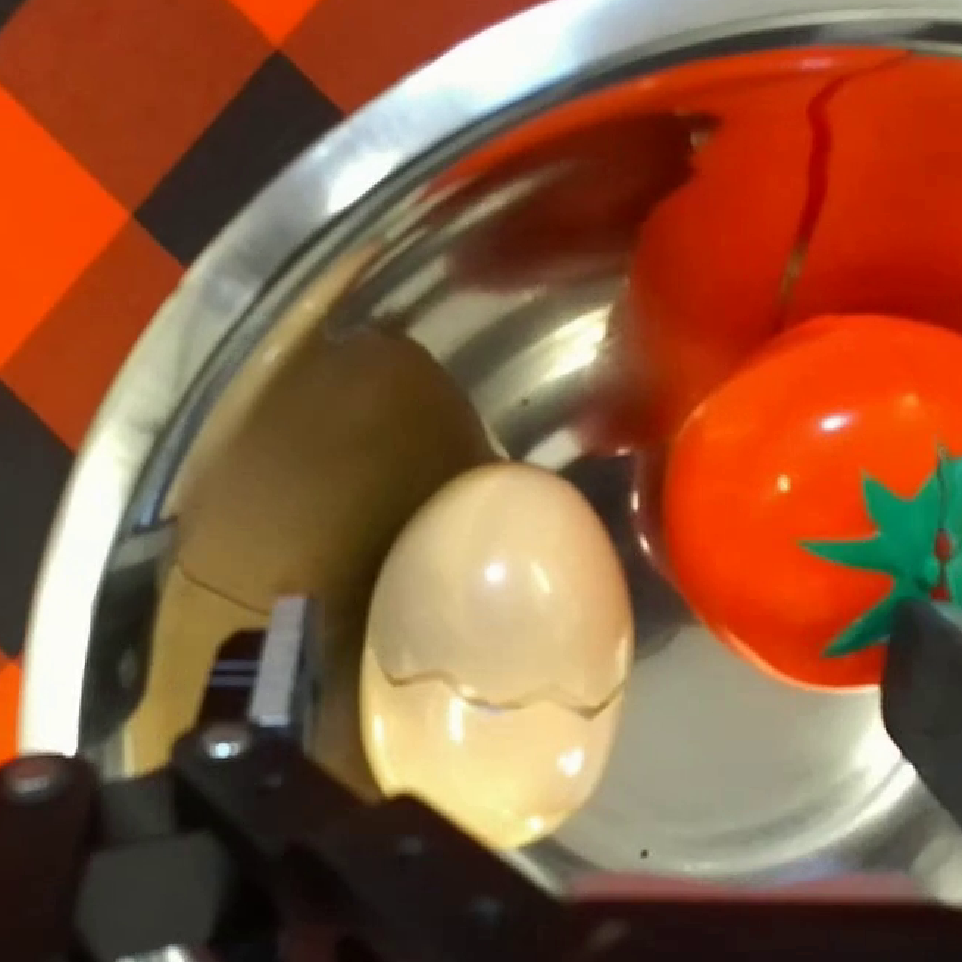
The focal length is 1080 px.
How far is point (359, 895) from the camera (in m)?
0.09
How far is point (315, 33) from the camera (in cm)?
19.2
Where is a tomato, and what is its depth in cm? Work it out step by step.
Position in the image: (862, 474)
Edges: (795, 327), (896, 599)
Span in pixels = √((896 - 795)² + (599 - 327)²) = 290 px
Real span ≈ 4.1 cm
Distance from the camera = focal length · real span / span in pixels = 1080 · 4.1 / 290 = 15.3 cm
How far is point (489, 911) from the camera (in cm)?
8.7
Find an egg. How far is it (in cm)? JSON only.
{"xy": [496, 636], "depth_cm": 15.8}
